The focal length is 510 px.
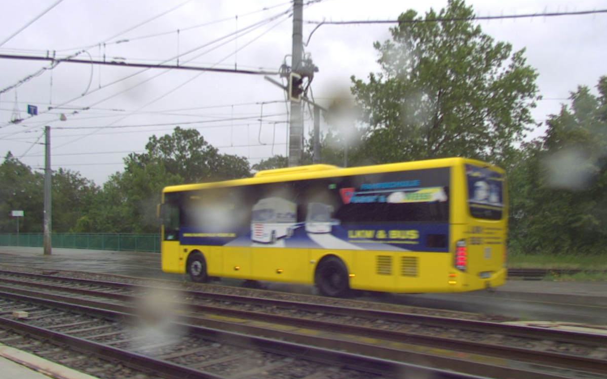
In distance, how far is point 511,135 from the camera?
104 ft

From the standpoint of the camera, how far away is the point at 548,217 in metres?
10.5

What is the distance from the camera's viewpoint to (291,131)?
19433 mm

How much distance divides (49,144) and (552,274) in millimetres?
33903

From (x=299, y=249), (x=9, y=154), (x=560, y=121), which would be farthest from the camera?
(x=9, y=154)

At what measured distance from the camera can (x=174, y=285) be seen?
14628 mm

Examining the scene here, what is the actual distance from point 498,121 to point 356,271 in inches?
738

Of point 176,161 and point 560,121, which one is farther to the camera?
point 176,161

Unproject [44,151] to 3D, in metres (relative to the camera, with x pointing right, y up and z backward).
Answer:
(-17.54, 2.49, -34.48)

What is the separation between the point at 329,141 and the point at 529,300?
879 inches

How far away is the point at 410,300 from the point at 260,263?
13.7ft

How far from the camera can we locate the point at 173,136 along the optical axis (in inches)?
2485

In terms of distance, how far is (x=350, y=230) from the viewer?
1162 centimetres

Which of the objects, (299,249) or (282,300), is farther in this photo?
(299,249)

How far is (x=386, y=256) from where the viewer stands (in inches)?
430

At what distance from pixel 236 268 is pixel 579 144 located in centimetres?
2332

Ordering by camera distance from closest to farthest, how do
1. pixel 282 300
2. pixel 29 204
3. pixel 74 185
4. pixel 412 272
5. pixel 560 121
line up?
pixel 412 272 → pixel 282 300 → pixel 560 121 → pixel 29 204 → pixel 74 185

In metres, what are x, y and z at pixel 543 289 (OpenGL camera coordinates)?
(4.76, -1.93, -9.93)

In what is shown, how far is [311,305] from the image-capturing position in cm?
1067

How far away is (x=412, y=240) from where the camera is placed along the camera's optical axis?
34.7ft

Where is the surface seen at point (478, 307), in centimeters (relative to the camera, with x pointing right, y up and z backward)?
(352, -232, -1003)

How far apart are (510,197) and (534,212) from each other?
29.9 inches

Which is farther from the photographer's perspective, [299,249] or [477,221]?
[299,249]
